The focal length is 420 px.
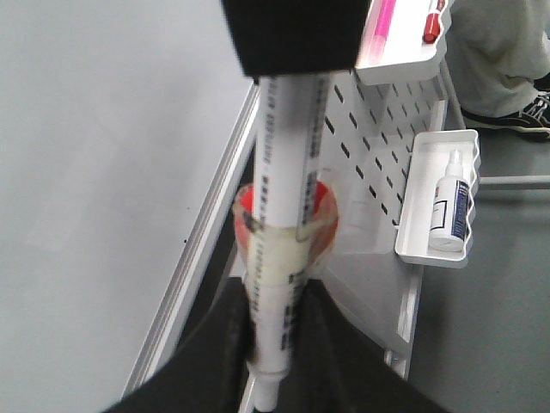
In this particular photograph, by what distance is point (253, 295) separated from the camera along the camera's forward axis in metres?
0.112

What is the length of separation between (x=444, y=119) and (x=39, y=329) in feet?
2.369

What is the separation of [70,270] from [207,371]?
0.497 feet

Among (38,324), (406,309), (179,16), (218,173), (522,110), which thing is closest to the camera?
(38,324)

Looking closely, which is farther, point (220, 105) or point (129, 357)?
point (220, 105)

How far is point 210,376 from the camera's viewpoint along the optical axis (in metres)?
0.070

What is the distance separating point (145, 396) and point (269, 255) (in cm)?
4.9

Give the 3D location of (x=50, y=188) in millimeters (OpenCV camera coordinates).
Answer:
(-100, -1, 191)

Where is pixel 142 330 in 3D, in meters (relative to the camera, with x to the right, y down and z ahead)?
(-0.071, 0.076, 0.229)

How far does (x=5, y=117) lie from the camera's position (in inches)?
6.94

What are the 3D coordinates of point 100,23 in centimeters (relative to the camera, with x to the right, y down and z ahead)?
(-8.6, -8.2, 21.1)

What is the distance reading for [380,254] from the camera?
52.8cm

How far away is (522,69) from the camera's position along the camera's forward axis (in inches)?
37.93

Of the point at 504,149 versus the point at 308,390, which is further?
the point at 504,149

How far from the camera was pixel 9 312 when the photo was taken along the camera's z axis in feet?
0.581

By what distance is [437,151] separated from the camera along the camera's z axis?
0.625 m

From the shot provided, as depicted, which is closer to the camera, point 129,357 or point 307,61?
point 307,61

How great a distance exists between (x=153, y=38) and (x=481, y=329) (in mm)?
948

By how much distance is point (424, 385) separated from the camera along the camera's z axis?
0.929m

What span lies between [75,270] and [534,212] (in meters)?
1.067

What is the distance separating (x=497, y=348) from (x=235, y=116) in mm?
872

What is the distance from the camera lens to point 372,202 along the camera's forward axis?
50.9 centimetres

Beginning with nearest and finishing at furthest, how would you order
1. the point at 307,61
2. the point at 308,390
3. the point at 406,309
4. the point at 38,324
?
the point at 307,61
the point at 308,390
the point at 38,324
the point at 406,309
